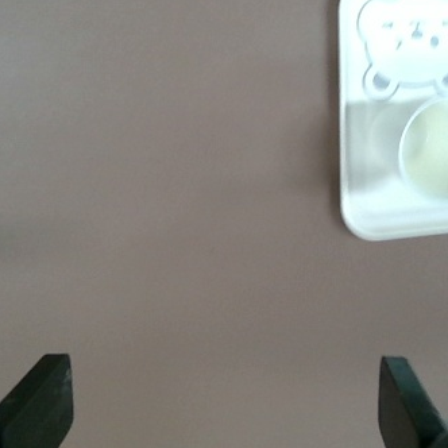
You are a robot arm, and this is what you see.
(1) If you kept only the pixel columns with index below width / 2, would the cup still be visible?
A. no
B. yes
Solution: A.
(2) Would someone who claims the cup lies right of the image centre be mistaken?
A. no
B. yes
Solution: A.
